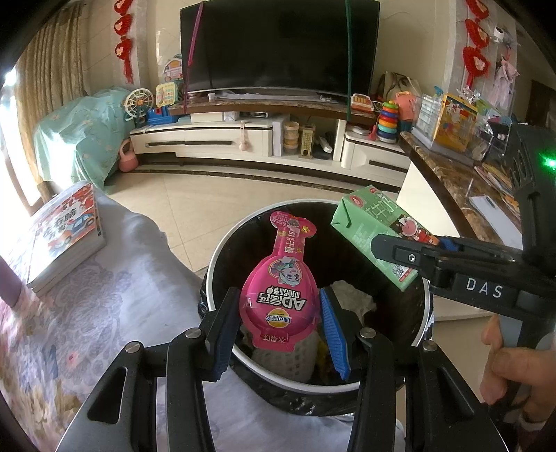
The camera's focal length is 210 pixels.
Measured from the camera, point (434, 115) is 52 cm away.
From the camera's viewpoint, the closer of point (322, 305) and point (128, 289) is point (322, 305).
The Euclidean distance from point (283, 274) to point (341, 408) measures 11 cm.
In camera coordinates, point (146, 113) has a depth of 114 cm.
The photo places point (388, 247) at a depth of 13 cm.
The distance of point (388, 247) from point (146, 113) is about 172 cm.
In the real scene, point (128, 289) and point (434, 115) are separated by 92 cm, point to point.
